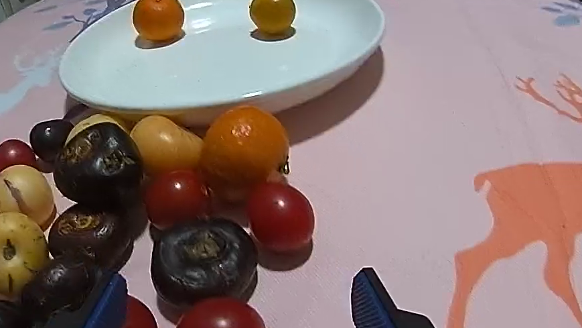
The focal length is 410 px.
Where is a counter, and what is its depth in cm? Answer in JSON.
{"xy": [540, 89], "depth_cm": 24.2}
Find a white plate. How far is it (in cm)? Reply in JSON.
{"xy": [325, 78], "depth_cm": 22.4}
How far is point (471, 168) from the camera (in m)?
0.20
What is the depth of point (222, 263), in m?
0.16
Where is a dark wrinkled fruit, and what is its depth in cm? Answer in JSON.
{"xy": [203, 261], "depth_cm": 15.7}
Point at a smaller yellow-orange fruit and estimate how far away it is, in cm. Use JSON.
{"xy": [271, 13], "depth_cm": 32.6}
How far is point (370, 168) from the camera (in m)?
0.21
